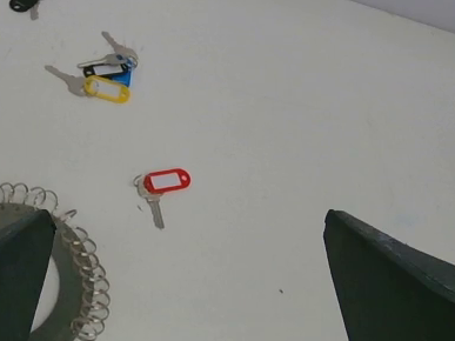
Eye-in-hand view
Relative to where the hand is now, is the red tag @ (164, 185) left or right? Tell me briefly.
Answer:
For the red tag @ (164, 185), it's left.
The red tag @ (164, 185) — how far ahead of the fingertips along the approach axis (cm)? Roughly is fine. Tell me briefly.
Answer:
About 19cm, forward only.
